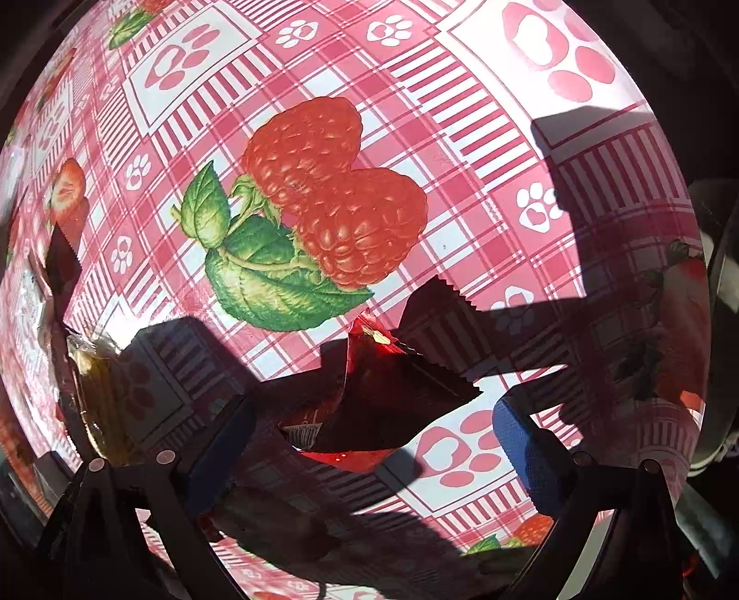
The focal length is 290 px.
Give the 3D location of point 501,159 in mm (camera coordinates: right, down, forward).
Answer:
(49, -59, 89)

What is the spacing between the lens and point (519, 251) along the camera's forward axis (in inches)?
3.86

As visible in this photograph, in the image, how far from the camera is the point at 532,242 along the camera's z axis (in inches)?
3.80

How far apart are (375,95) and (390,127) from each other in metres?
0.015

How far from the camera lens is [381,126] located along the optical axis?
8.8 cm

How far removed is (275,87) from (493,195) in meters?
0.098

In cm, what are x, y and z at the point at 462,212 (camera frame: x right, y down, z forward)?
(3.2, -3.7, 9.6)

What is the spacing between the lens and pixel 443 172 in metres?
0.092

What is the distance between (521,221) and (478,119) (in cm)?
4.3

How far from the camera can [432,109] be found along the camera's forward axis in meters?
0.085

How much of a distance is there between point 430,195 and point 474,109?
4.2 centimetres

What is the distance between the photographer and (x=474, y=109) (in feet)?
0.274

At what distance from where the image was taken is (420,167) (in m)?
0.092

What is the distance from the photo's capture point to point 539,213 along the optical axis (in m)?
0.093

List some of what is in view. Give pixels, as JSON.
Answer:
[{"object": "tablecloth", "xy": [323, 198]}, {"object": "yellow snack", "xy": [99, 393]}, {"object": "red packet", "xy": [369, 396]}]
